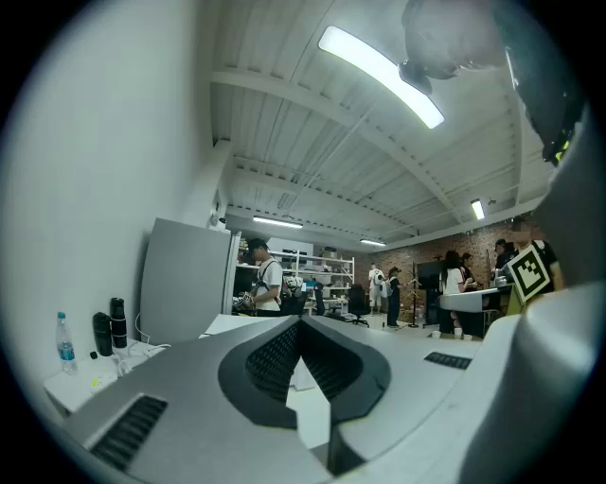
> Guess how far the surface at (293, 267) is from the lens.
about 379 cm
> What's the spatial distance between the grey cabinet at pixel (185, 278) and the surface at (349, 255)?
about 502 cm
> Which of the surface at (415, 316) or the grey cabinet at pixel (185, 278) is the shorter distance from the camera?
the grey cabinet at pixel (185, 278)
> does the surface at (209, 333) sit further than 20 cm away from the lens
yes
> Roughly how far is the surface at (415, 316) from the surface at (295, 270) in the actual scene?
about 363 cm
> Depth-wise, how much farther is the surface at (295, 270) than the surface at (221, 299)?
about 289 cm
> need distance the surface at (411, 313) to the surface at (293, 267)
about 365 cm
